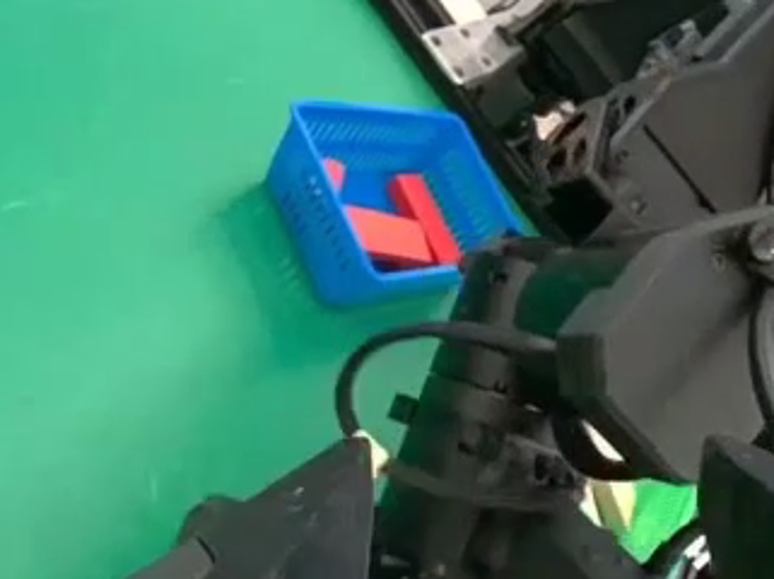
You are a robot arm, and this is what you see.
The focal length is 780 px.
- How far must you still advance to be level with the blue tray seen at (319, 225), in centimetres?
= 33.0
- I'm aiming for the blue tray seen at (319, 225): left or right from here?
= left
